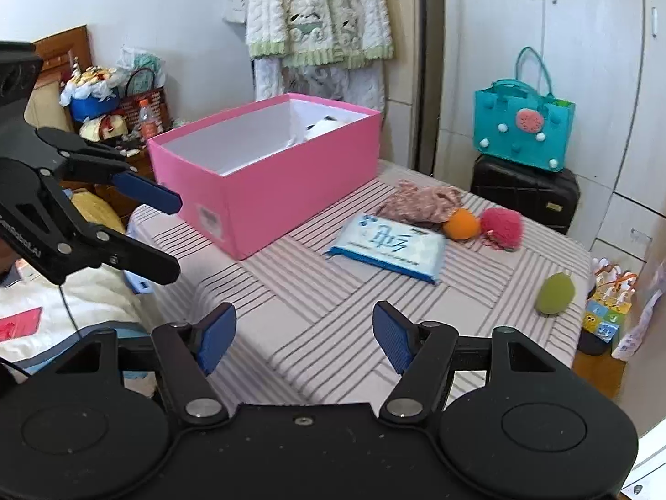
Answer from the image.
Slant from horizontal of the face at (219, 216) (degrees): 89
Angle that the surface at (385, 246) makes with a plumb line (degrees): 86
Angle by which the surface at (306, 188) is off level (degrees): 89
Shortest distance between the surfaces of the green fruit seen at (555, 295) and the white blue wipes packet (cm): 12
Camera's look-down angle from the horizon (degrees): 39
